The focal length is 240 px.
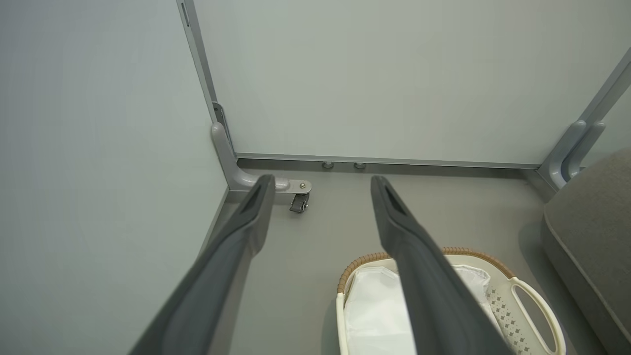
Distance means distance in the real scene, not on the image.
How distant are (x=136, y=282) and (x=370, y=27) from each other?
582mm

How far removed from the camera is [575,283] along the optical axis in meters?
0.436

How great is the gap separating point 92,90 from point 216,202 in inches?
13.68

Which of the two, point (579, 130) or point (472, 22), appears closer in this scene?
point (472, 22)

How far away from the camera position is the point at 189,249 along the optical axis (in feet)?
1.402

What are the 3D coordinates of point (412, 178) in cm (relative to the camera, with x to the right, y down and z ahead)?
(30.8, 2.9, 76.3)

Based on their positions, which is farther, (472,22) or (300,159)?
(300,159)

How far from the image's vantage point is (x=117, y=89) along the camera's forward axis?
0.257 meters

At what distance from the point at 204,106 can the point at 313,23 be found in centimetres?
27.3

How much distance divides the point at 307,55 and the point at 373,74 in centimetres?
15.5

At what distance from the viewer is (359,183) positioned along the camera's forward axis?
2.423 feet

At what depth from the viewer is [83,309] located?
0.221 m

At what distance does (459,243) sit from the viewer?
0.588 metres

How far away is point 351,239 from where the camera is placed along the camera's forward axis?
0.593 meters

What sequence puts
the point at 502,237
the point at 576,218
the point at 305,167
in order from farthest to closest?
the point at 305,167 > the point at 502,237 > the point at 576,218

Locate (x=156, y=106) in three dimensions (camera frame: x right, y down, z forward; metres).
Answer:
(-0.220, -0.086, 0.323)

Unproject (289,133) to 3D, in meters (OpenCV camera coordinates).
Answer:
(-0.072, -0.098, 0.654)

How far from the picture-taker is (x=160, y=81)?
330mm

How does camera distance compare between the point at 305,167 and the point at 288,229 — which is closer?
the point at 288,229

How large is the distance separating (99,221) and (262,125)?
0.442 meters

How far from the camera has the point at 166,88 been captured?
344mm

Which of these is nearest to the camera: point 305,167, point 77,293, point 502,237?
point 77,293

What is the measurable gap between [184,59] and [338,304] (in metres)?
0.449
